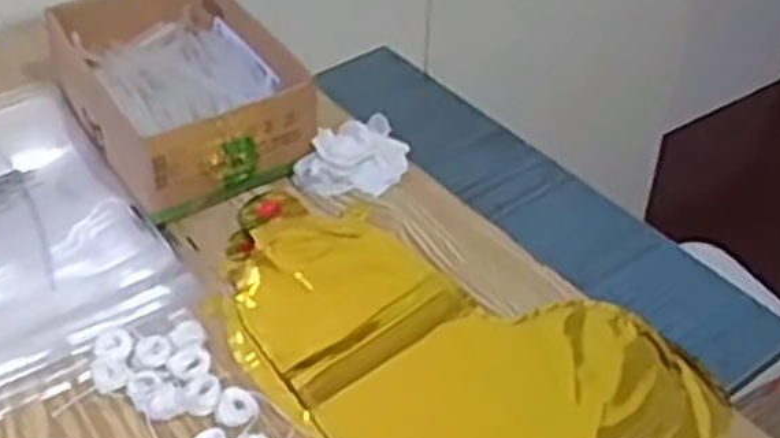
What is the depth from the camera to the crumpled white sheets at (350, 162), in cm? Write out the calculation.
Edges: (294, 166), (408, 166)
Real size parallel to the image plane ≈ 7.5 cm
Size in pixels = 408 − 294 = 114 px
Focal length ≈ 1050 px
Depth = focal length × real size ÷ size in pixels = 1050 × 7.5 ÷ 114 = 69.1 cm
